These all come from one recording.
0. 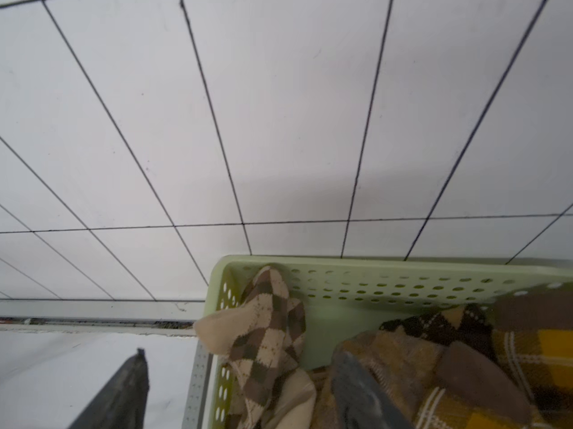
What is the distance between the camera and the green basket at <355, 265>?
around 26.9 centimetres
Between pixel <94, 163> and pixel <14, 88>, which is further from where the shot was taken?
pixel <94, 163>
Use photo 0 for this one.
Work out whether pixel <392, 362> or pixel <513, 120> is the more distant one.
pixel <392, 362>
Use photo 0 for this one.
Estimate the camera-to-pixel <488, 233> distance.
around 24.6 centimetres
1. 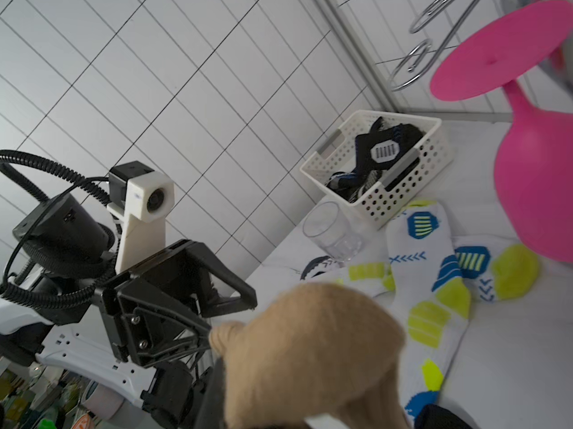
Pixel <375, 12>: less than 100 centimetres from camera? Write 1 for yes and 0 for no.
1
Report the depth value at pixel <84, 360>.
around 46.3 centimetres
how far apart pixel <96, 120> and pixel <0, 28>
around 23.6 centimetres
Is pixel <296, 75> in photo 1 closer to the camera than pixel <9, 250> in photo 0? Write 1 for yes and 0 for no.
0
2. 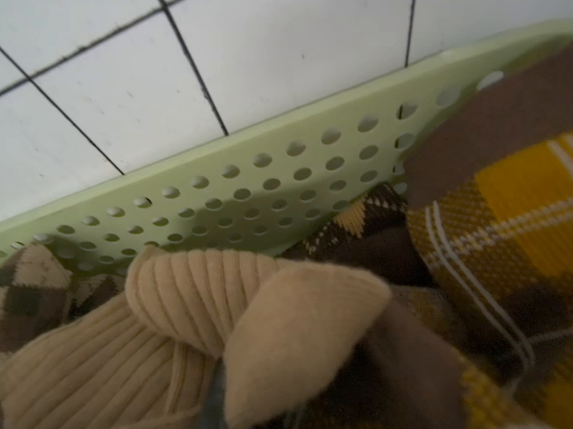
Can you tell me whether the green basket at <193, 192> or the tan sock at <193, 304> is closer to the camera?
the tan sock
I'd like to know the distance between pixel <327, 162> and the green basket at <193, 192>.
around 6.3 centimetres
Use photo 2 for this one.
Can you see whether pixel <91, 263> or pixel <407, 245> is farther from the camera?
pixel <91, 263>
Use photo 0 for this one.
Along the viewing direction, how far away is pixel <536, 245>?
around 26.0 centimetres
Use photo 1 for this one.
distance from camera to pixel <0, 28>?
around 50.4 centimetres
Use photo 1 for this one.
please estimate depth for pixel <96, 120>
around 62.0 centimetres
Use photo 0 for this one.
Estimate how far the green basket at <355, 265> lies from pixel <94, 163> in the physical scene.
around 21.5 centimetres
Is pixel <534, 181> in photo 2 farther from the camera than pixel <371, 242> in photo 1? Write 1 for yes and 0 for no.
0
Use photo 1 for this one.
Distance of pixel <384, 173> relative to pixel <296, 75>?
around 34.2 centimetres
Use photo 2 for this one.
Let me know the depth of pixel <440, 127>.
around 12.8 centimetres
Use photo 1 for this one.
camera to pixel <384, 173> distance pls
around 60.1 centimetres
